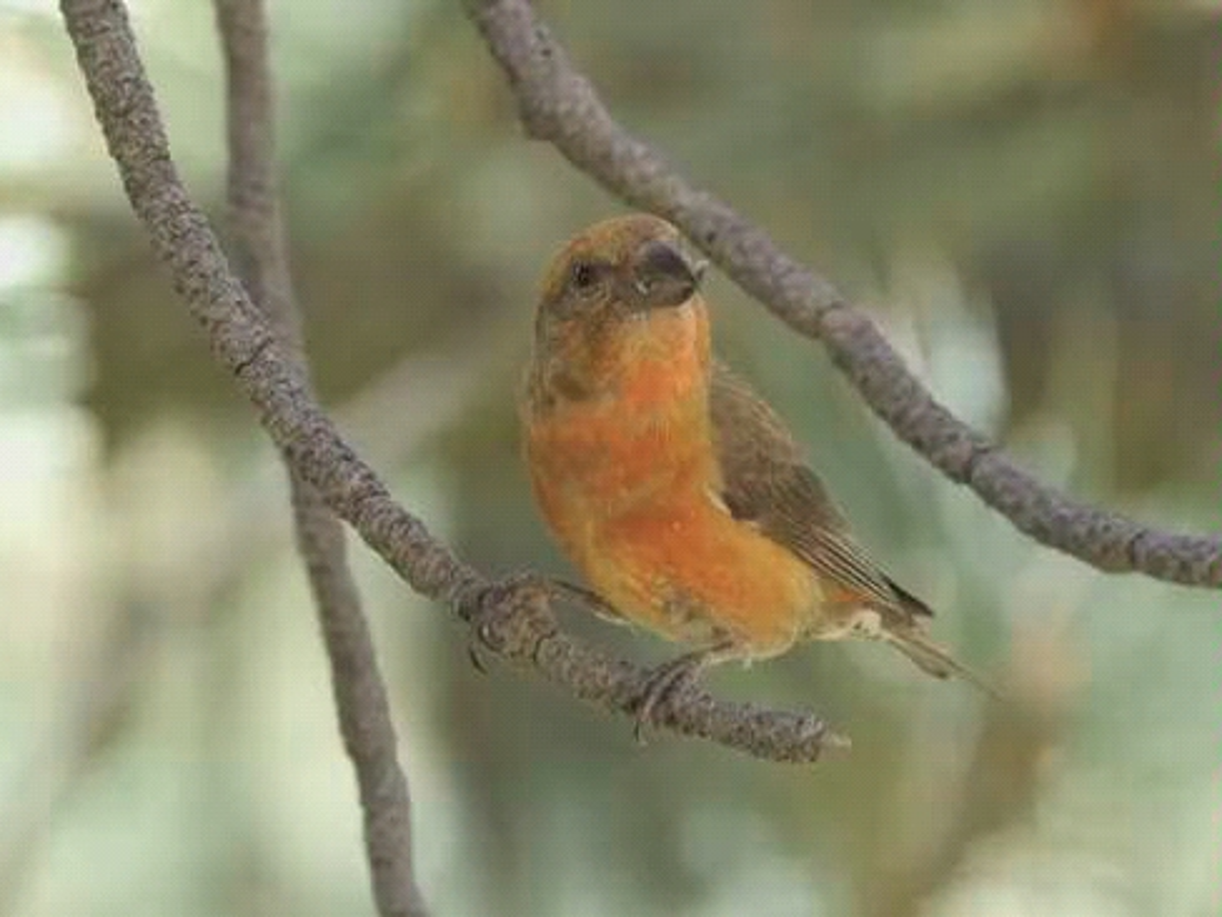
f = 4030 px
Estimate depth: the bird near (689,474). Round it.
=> around 0.9 metres
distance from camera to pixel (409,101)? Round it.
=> around 1.2 metres
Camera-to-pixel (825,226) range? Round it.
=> around 1.2 metres
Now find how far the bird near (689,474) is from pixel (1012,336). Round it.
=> around 0.3 metres
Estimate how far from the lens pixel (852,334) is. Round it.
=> around 0.8 metres
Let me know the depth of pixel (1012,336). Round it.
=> around 1.3 metres
